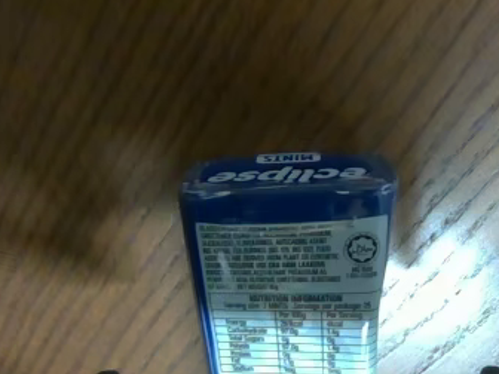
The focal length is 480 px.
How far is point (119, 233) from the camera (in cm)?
11.2
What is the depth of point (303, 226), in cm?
8.4
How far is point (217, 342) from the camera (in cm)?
9.6
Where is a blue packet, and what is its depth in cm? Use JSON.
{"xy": [287, 211], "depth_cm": 8.3}
